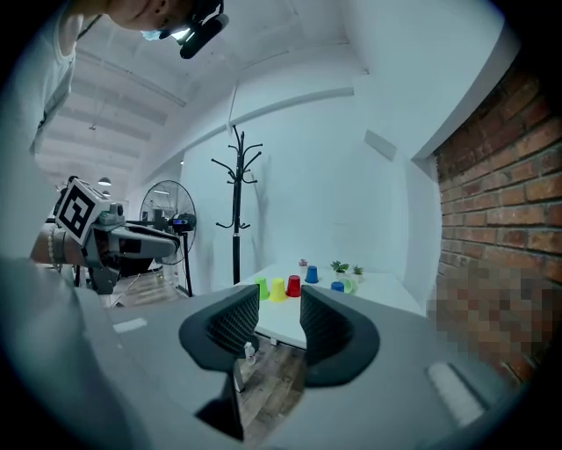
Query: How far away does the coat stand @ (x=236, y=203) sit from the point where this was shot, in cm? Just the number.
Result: 86.9
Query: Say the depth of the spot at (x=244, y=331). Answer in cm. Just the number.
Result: 7.9
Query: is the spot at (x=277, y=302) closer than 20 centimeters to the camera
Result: No.
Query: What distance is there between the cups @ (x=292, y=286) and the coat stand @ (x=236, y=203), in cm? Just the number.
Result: 62.8
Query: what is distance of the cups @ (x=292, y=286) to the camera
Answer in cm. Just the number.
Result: 50.6
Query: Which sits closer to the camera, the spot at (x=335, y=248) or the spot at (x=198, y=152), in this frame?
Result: spot at (x=335, y=248)
